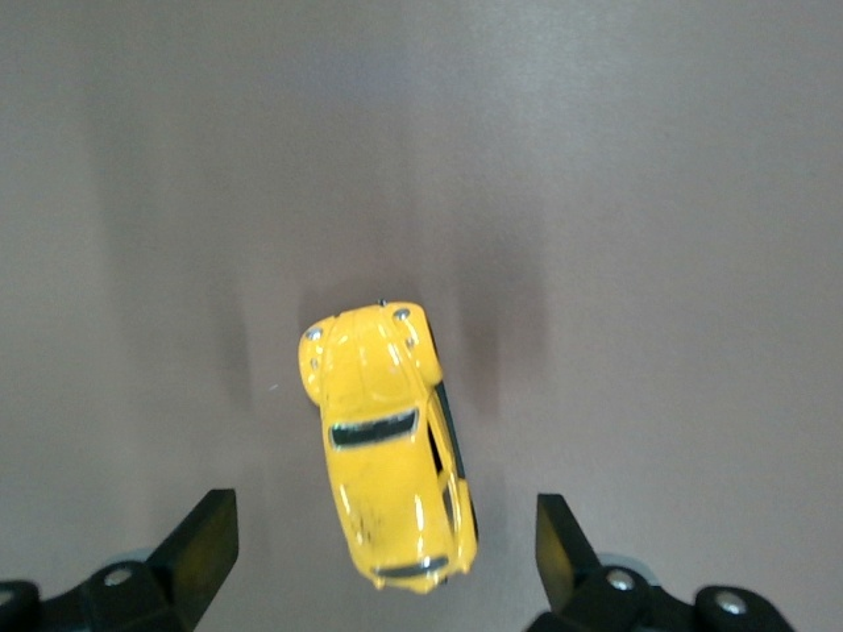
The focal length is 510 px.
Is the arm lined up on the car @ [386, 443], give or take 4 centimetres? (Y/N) Y
